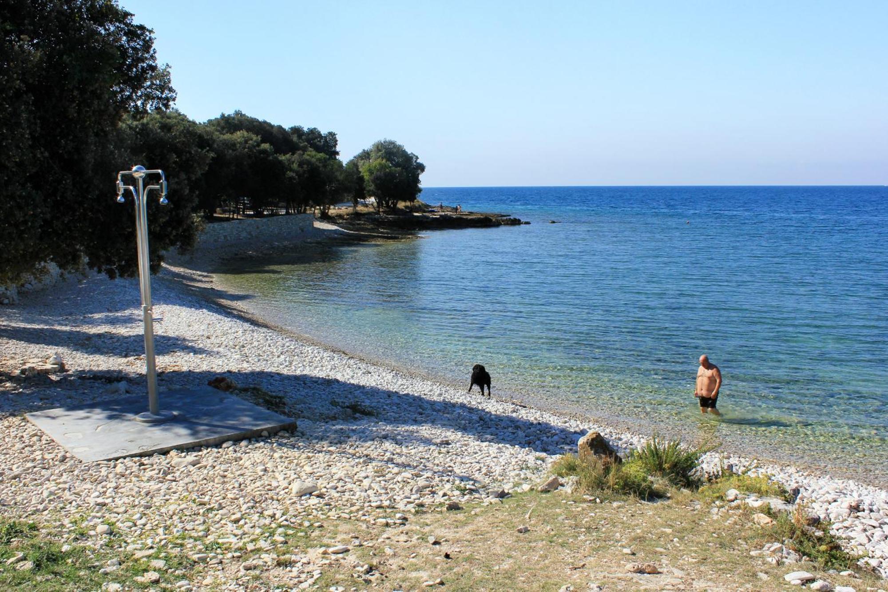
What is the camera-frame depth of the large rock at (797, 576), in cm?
623.8
